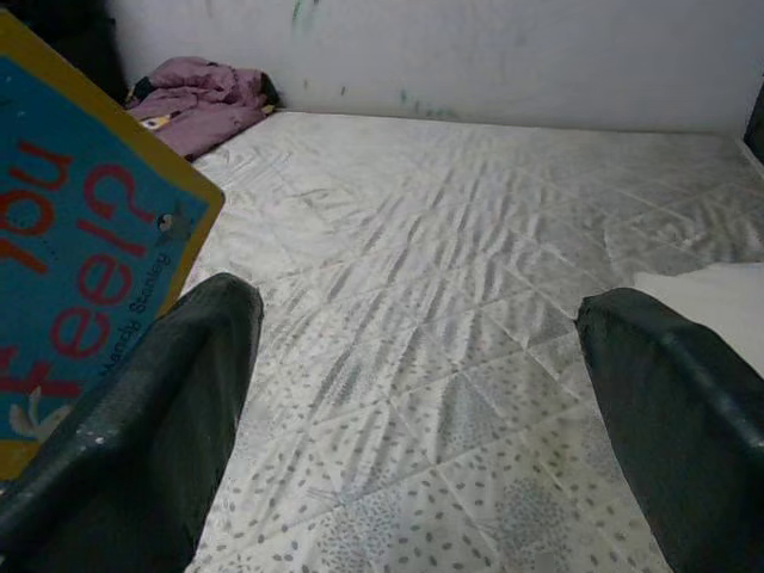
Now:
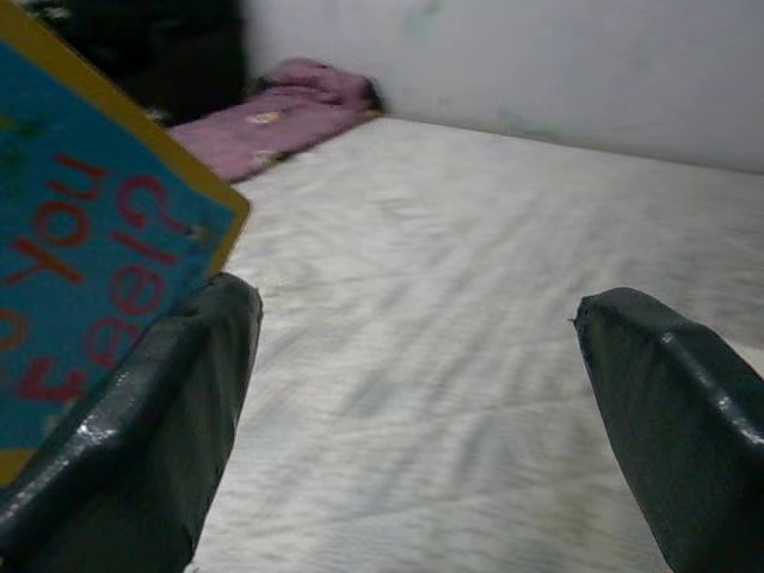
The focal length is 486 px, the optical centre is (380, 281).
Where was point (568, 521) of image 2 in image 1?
[547, 455]
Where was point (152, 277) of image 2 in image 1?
moved
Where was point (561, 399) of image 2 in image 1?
[516, 351]
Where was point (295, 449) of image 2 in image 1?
[276, 447]
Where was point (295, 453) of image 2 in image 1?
[277, 451]
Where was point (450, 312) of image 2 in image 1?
[396, 290]
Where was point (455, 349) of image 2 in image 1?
[409, 323]
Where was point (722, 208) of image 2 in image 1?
[609, 164]
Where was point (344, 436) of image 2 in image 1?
[323, 424]
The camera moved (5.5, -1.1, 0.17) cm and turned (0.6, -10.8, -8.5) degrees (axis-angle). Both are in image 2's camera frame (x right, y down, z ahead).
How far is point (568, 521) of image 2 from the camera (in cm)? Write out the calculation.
Match in image 1: (547, 455)
Lens distortion: small
Without the rotation = (547, 455) rotated by (-0.6, 10.8, 8.5) degrees = (627, 508)
Disparity in x = 627 - 568 = 59 px
Pixels from centre = 627 - 380 = 247 px
Depth = (focal length * move right - pixels from centre * move ahead) / disparity = (486 * 5.5 - 247 * 0.17) / 59 = (2673 - 41.99) / 59 = 2631.01 / 59 = 44.6 cm
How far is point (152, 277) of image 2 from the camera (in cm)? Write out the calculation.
Match in image 1: it moved, so can't triangulate
Depth ≈ 23.2 cm
